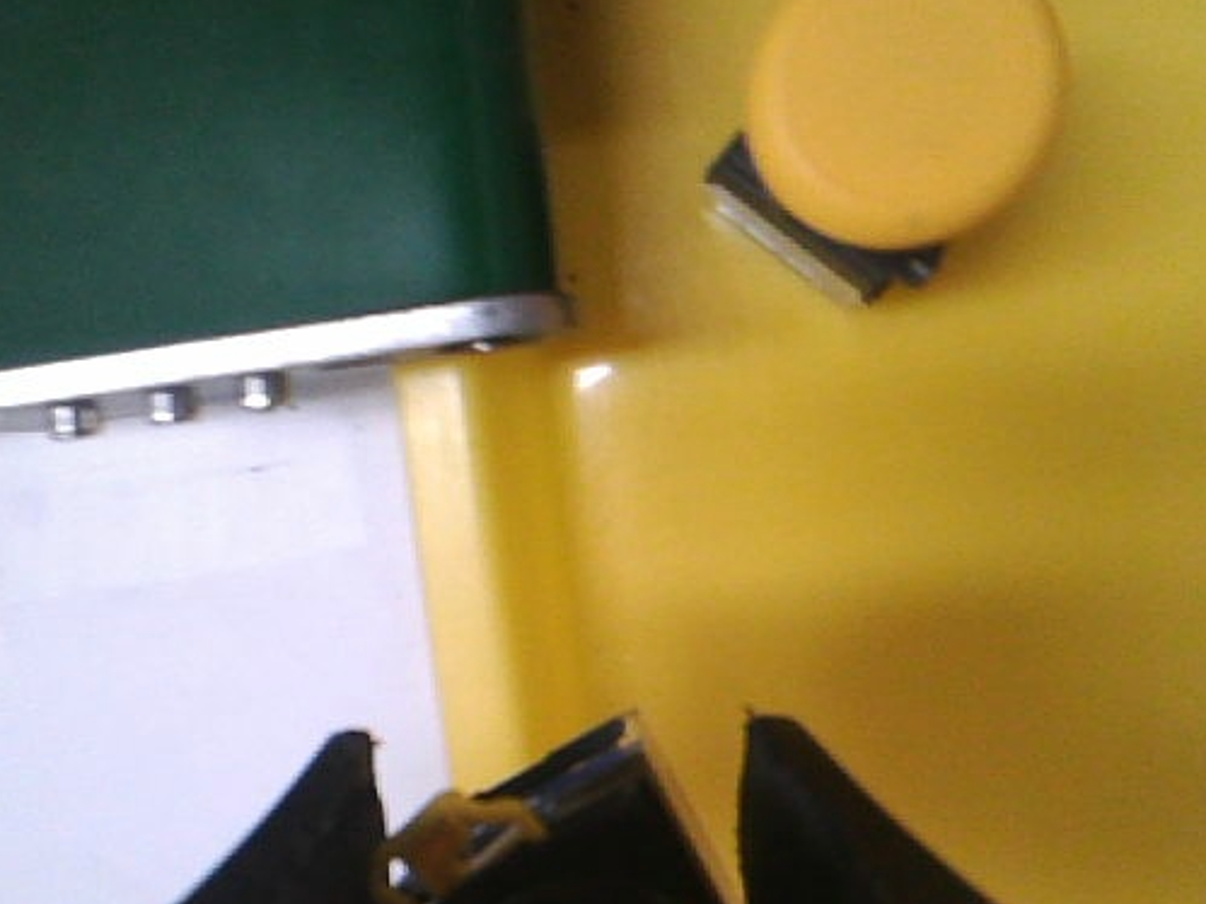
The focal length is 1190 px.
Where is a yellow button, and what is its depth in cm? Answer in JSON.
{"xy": [907, 93], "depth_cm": 14.7}
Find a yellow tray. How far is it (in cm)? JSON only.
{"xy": [992, 523], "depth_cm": 22.1}
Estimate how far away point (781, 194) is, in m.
0.15
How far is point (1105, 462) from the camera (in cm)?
21.9
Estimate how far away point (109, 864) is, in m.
0.24
